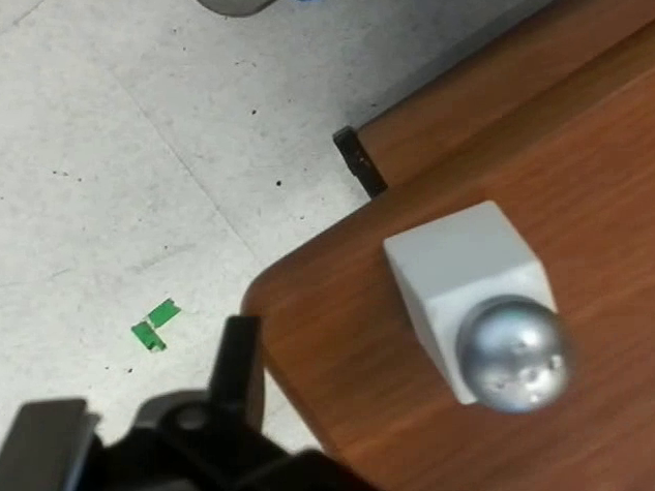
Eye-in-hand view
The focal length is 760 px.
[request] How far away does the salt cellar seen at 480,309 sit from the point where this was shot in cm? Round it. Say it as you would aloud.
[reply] Sixteen centimetres.
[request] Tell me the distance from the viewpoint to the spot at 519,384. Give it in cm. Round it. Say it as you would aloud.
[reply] Fifteen centimetres.
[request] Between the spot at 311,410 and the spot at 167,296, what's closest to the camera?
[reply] The spot at 311,410.
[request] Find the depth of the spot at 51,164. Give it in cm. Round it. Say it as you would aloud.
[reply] One hundred centimetres.
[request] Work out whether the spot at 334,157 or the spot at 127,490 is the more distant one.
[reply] The spot at 334,157.
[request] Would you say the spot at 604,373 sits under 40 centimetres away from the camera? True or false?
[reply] True.
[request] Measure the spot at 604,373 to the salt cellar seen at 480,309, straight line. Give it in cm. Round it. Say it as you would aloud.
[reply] Eleven centimetres.
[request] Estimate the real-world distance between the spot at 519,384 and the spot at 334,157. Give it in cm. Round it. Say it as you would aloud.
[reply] Eighty-five centimetres.
